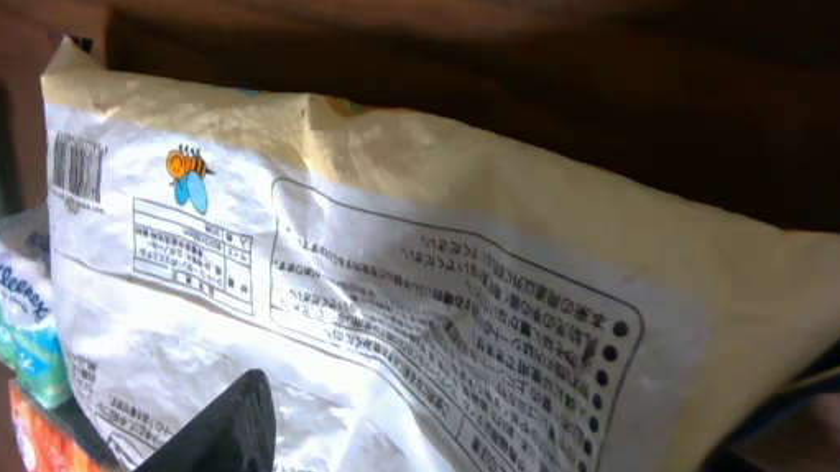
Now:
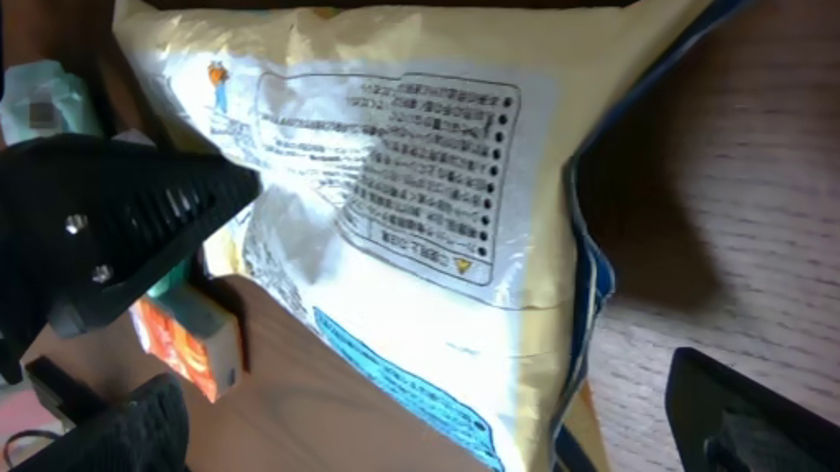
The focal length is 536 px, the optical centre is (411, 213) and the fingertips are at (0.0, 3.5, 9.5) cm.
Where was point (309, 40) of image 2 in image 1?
[330, 149]
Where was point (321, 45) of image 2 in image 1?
[348, 160]
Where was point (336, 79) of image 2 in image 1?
[381, 221]
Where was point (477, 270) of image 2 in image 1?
out of view
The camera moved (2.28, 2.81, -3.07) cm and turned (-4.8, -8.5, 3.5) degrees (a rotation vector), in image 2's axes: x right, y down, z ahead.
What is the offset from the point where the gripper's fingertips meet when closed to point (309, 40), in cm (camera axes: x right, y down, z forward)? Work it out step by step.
Same point in image 1: (330, 149)
Lens distortion: small
With the camera's turn undone = (330, 149) rotated by (4.8, 8.5, -3.5) degrees = (404, 107)
Parallax in x = 404 - 309 = 95 px
Pixels from centre = 404 - 411 = -7 px
Depth = (focal length × move right - pixels from centre × move ahead) / parallax = (536 × 2.28 - (-7) × (-3.07)) / 95 = (1222.08 - 21.49) / 95 = 1200.59 / 95 = 12.6 cm
Right of the camera = (x - centre x) × depth / focal length = (309 - 411) × 12.6 / 536 = -2.4 cm
Down from the camera = (y - centre y) × depth / focal length = (40 - 213) × 12.6 / 536 = -4.1 cm
Offset = (right, down, depth) - fingertips = (-2.4, -4.1, 12.6) - (0.0, 3.5, 9.5) = (-2.4, -7.6, 3.1) cm
Between the fingers? no
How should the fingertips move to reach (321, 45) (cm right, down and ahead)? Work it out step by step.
Same point in image 1: (348, 160)
Lens distortion: small
With the camera's turn undone = (348, 160) rotated by (4.8, 8.5, -3.5) degrees = (423, 116)
Parallax in x = 423 - 321 = 102 px
Pixels from centre = 423 - 411 = 12 px
Depth = (focal length × move right - pixels from centre × move ahead) / parallax = (536 × 2.28 - 12 × (-3.07)) / 102 = (1222.08 - (-36.84)) / 102 = 1258.92 / 102 = 12.3 cm
Right of the camera = (x - centre x) × depth / focal length = (321 - 411) × 12.3 / 536 = -2.1 cm
Down from the camera = (y - centre y) × depth / focal length = (45 - 213) × 12.3 / 536 = -3.9 cm
Offset = (right, down, depth) - fingertips = (-2.1, -3.9, 12.3) - (0.0, 3.5, 9.5) = (-2.1, -7.4, 2.8) cm
Between the fingers? no
